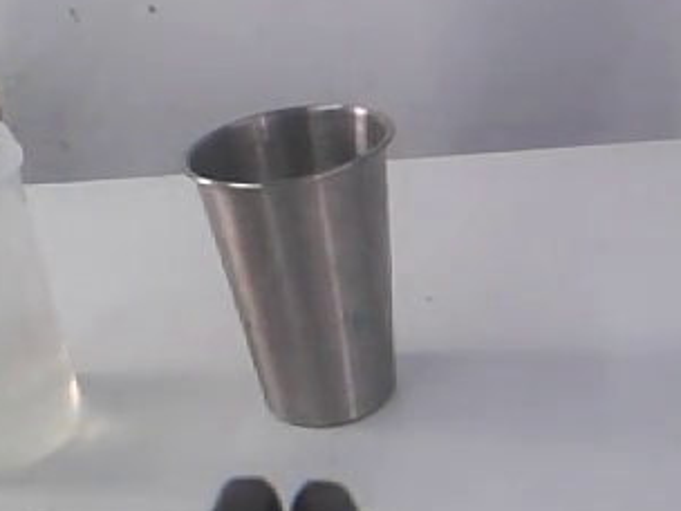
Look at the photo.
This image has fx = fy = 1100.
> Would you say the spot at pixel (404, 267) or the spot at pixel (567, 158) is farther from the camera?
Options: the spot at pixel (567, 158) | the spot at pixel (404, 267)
the spot at pixel (567, 158)
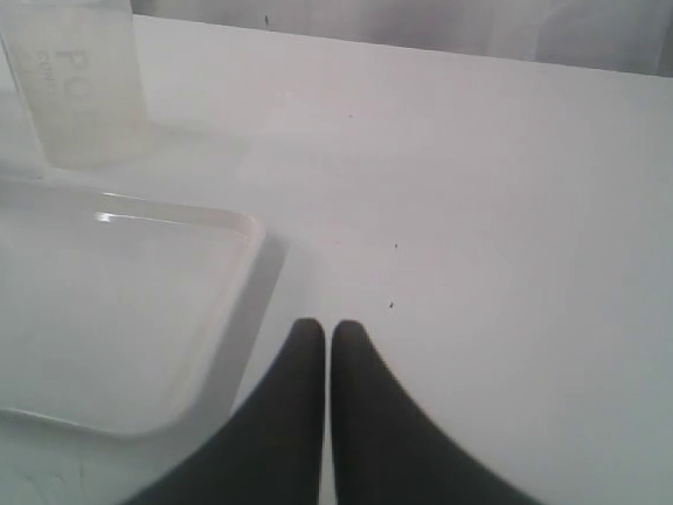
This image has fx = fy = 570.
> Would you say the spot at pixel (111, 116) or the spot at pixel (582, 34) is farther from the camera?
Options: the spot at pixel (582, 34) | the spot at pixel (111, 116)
the spot at pixel (582, 34)
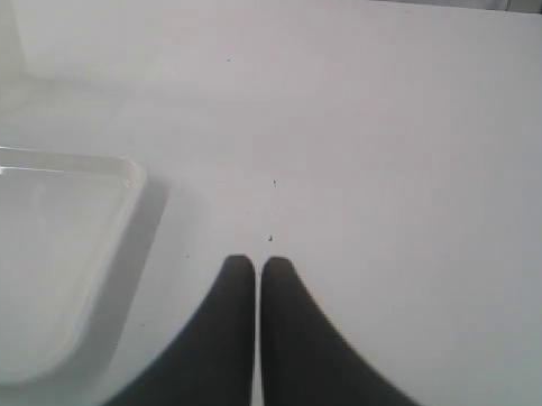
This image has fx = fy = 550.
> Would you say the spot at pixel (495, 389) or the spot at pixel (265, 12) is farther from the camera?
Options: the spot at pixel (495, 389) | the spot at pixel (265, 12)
the spot at pixel (265, 12)
